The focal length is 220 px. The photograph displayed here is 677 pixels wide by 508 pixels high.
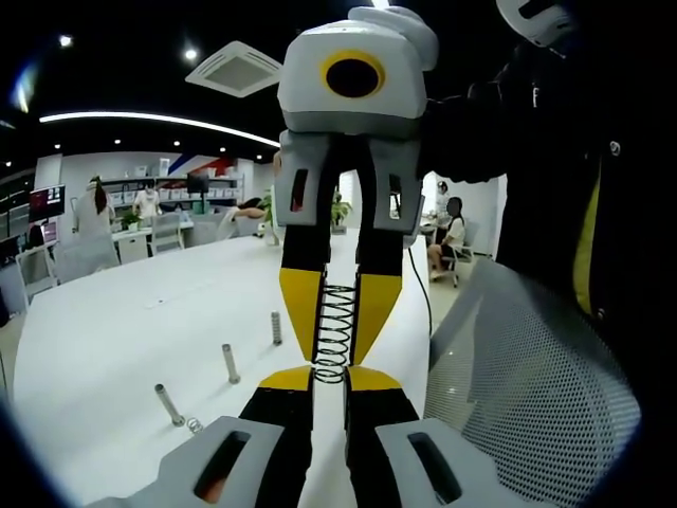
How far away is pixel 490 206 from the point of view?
4125 mm

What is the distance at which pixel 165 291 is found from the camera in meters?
0.499

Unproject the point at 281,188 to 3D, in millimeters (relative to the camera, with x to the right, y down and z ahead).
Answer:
(-27, -39, 113)

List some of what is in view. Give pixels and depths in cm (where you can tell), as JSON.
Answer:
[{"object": "thin steel spring", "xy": [335, 319]}, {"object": "loose spring", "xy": [193, 427], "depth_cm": 15.7}]

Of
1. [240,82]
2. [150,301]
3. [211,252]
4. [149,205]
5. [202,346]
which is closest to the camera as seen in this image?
[202,346]

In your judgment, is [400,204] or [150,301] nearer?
[400,204]

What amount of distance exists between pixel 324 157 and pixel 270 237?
3.569 feet

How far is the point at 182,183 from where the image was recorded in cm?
424.1

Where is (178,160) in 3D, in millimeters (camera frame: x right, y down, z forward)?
(-4006, -2647, 4365)

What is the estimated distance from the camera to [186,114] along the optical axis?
272.5cm

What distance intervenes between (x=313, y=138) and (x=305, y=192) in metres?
0.036

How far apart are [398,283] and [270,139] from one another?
221.59 inches

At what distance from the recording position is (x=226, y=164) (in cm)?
543.2

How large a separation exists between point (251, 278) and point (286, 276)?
0.586m

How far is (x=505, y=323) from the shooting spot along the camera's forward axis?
0.667ft

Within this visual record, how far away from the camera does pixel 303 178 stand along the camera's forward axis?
0.379 feet

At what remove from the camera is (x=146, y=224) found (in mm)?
2506

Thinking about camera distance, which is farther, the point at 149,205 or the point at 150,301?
the point at 149,205
